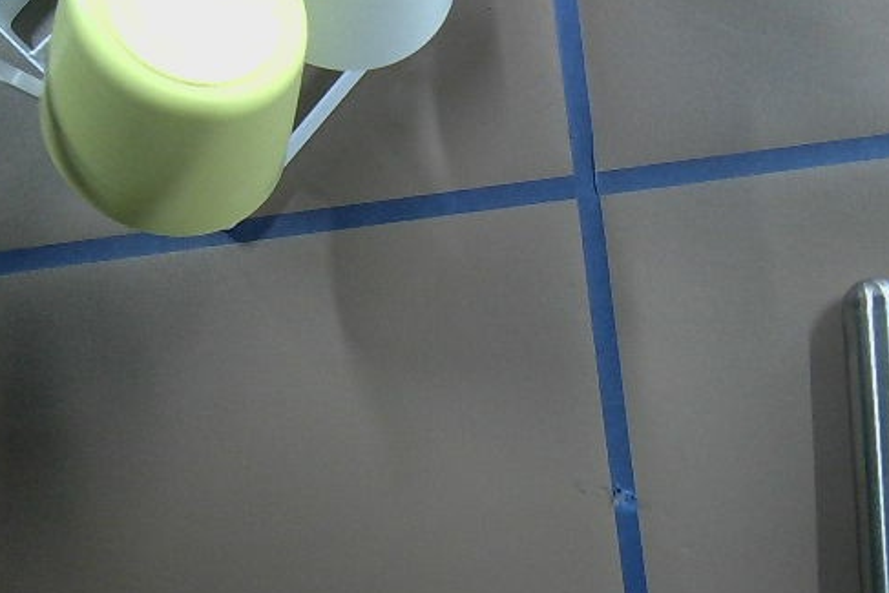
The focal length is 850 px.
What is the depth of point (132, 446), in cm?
36.8
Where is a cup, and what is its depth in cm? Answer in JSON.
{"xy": [179, 42], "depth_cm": 20.2}
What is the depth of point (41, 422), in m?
0.368
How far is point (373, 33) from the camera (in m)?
0.262
